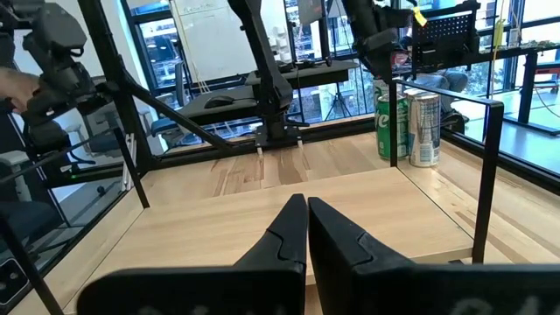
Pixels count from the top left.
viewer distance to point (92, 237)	479 mm
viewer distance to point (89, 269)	398 mm
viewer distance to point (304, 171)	597 mm
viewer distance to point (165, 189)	631 mm
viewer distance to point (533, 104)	3288 mm
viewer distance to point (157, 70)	3503 mm
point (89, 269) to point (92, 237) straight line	99 mm
